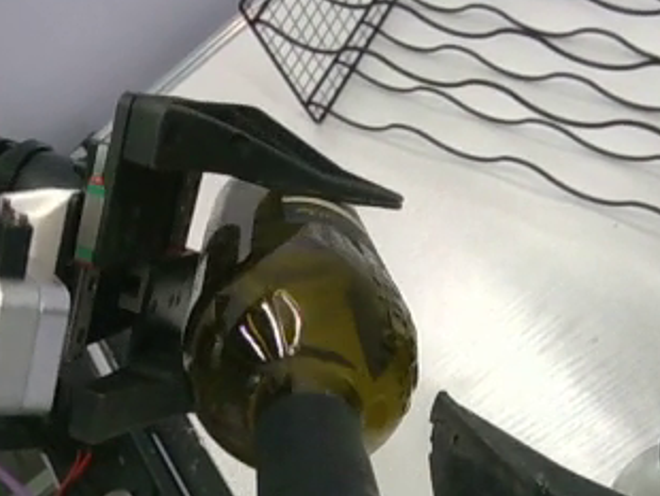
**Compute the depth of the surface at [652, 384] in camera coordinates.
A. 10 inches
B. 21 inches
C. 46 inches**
B.

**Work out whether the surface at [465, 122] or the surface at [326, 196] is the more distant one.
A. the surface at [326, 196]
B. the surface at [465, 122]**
B.

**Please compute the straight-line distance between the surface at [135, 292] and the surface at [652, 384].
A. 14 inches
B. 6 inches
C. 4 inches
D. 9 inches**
A.

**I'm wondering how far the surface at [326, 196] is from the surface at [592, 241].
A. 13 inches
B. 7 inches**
A.

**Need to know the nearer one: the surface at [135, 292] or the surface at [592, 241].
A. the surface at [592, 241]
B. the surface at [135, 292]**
B.

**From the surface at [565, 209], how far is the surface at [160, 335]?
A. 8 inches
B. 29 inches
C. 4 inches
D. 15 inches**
D.

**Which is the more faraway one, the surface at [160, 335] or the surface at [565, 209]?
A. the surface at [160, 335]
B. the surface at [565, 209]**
B.

